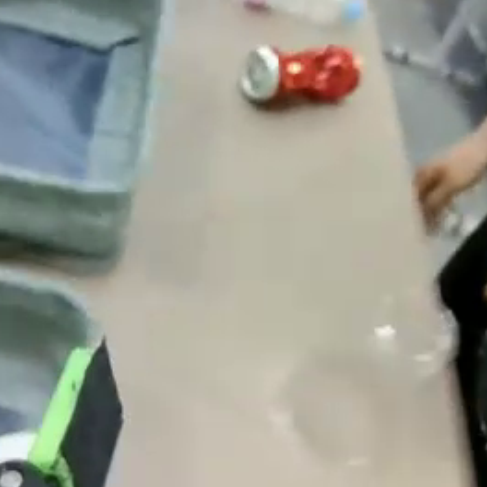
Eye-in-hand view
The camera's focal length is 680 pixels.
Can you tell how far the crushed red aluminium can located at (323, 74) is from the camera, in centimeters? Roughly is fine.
68 centimeters.
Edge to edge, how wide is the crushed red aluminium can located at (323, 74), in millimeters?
49 millimeters.
